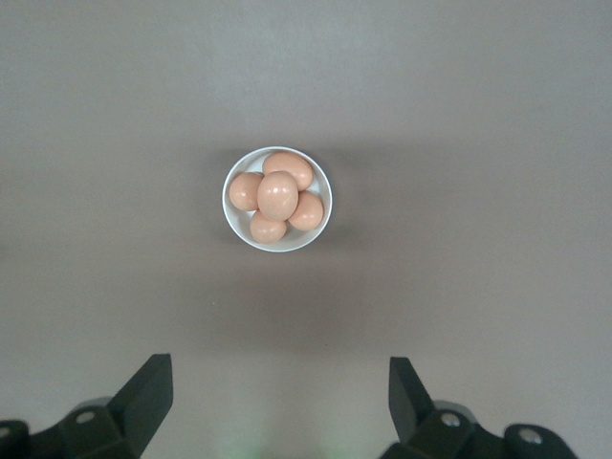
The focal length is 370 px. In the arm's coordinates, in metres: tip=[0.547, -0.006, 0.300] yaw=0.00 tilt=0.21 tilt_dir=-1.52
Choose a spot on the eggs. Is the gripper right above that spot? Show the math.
Eggs: pixel (277, 195)
Where the gripper would land: (293, 214)
Gap right in the image ~ -0.015 m
Gap up in the image ~ 0.023 m
Image right, in the arm's axes = (cos(yaw), sin(yaw)) = (cos(0.00), sin(0.00)) = (1.000, 0.000)
Image up, in the arm's axes = (-sin(yaw), cos(yaw)) = (0.000, 1.000)
Move = gap right * image right + gap up * image up = -0.015 * (1.000, 0.000) + 0.023 * (0.000, 1.000) = (-0.015, 0.023) m
New position = tip + move = (0.547, -0.006) + (-0.015, 0.023) = (0.532, 0.017) m
Distance to move = sqrt((-0.015)**2 + 0.023**2) = 0.027 m
Lined up (within 0.02 m)? 0.027 >= 0.02, so no
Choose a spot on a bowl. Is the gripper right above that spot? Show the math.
Bowl: pixel (320, 226)
Where the gripper would land: (293, 214)
Gap right in the image ~ 0.030 m
Gap up in the image ~ -0.019 m
Image right, in the arm's axes = (cos(yaw), sin(yaw)) = (cos(0.00), sin(0.00)) = (1.000, 0.000)
Image up, in the arm's axes = (-sin(yaw), cos(yaw)) = (0.000, 1.000)
Move = gap right * image right + gap up * image up = 0.030 * (1.000, 0.000) + (-0.019) * (0.000, 1.000) = (0.030, -0.019) m
New position = tip + move = (0.547, -0.006) + (0.030, -0.019) = (0.577, -0.025) m
Distance to move = sqrt(0.030**2 + (-0.019)**2) = 0.036 m
Lined up (within 0.02 m)? 0.036 >= 0.02, so no
